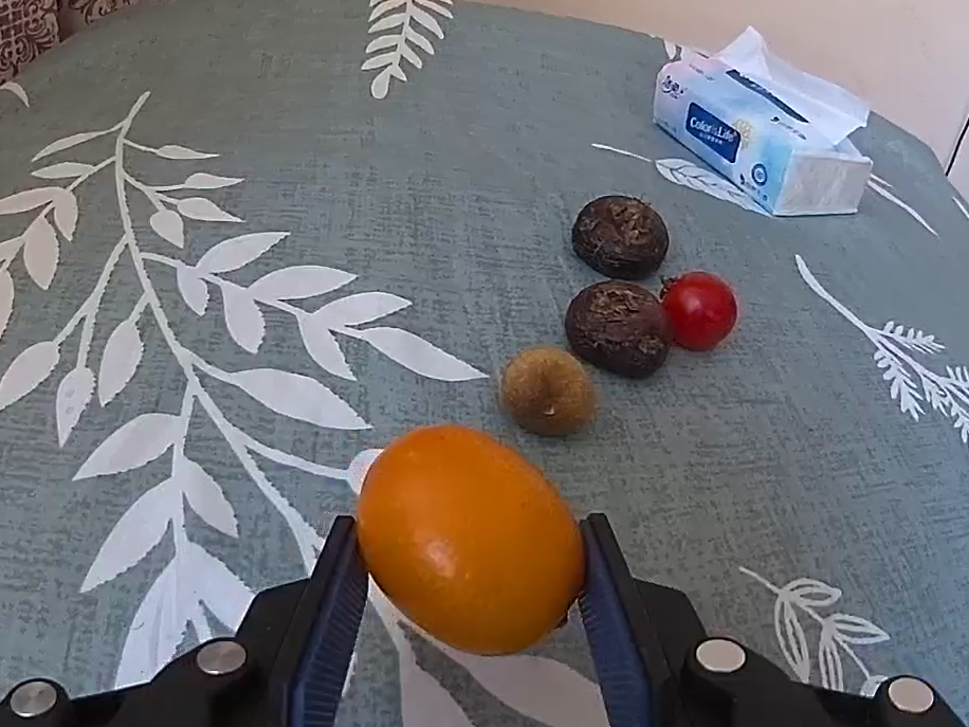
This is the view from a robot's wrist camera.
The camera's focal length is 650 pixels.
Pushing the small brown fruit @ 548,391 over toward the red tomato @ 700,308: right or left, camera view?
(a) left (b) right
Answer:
b
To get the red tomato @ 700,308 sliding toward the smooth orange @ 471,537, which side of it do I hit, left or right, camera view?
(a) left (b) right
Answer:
b
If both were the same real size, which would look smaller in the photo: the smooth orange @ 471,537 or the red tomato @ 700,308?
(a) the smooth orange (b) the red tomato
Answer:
b
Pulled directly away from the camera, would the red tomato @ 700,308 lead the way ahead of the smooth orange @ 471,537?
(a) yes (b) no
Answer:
a
